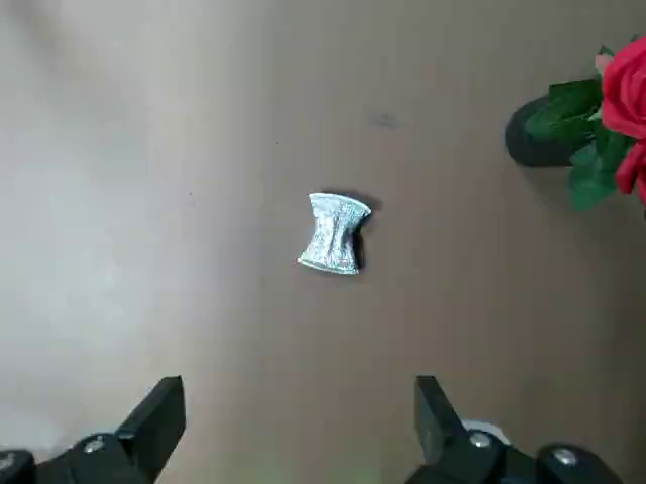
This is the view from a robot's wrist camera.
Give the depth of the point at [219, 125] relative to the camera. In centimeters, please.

approximately 59.3 centimeters

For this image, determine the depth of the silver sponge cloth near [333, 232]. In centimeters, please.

approximately 59.2 centimeters

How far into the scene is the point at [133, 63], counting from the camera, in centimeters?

approximately 58.4 centimeters

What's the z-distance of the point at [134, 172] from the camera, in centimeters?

approximately 60.9 centimeters

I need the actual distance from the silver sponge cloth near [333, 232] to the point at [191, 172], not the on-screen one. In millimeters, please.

approximately 240 millimeters

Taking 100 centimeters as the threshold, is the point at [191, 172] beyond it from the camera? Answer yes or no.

no

